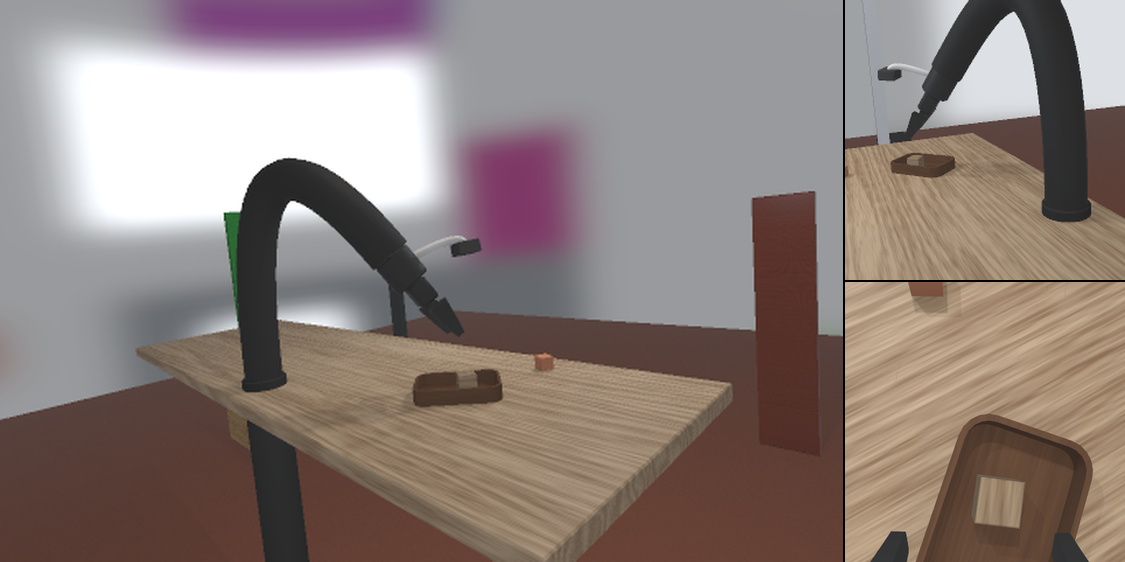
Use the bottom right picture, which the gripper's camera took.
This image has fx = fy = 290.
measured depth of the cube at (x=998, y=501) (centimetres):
20
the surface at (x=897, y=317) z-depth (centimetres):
24
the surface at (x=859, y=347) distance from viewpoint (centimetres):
23
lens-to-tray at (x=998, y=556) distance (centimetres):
22
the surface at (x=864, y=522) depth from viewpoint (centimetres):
22
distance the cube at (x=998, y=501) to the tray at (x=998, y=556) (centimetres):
6
